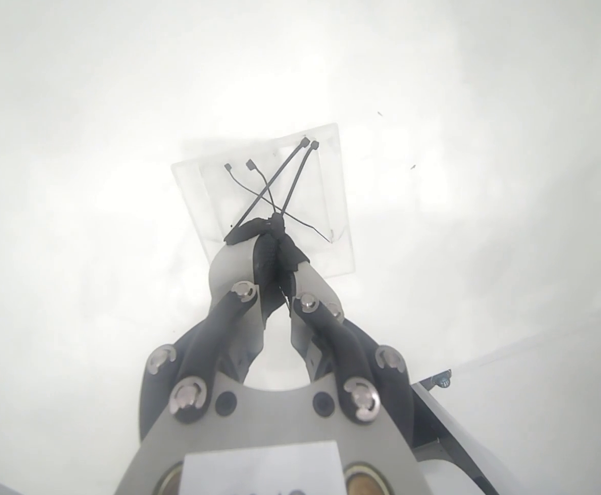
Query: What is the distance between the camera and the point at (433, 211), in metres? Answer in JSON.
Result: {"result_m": 0.198}
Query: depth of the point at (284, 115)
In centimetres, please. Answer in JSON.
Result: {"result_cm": 15.3}
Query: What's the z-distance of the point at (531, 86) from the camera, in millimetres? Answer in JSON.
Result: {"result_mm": 174}
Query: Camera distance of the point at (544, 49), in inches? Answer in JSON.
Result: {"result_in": 6.6}
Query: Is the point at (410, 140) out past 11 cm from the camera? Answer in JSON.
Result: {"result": true}
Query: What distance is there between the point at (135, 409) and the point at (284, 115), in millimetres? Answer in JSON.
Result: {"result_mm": 314}
